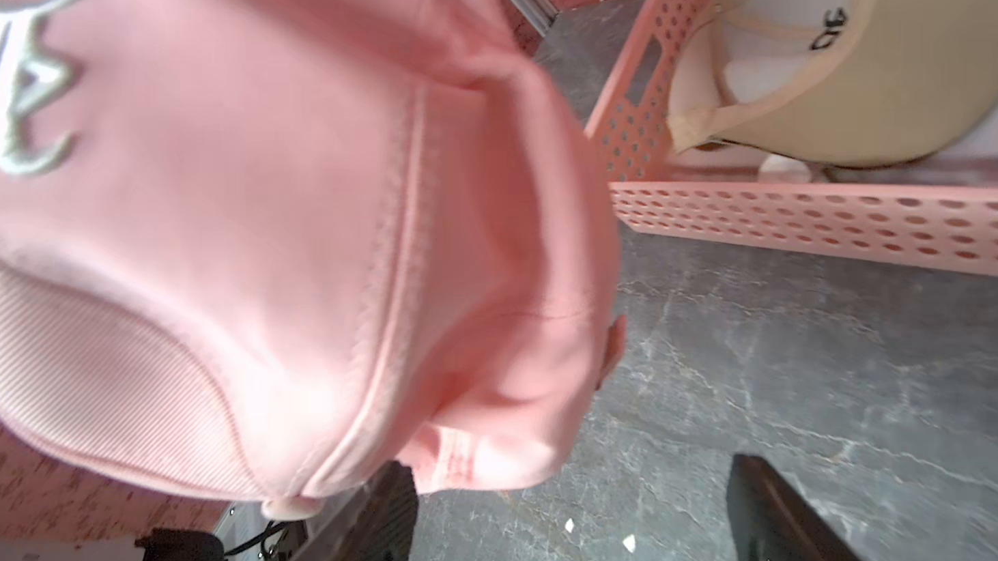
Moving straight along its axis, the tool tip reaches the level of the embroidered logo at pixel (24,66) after 2.1 cm.
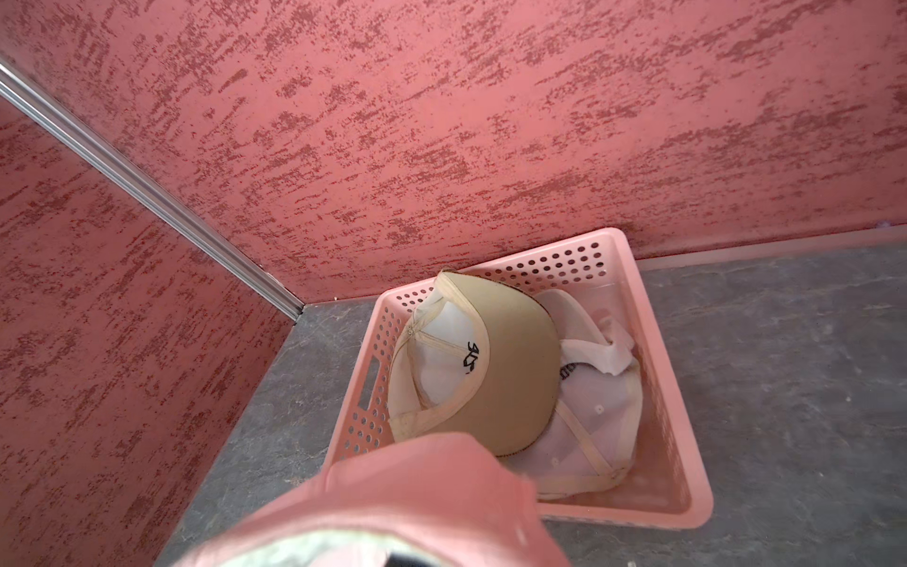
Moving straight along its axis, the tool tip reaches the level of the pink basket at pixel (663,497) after 9.5 cm.
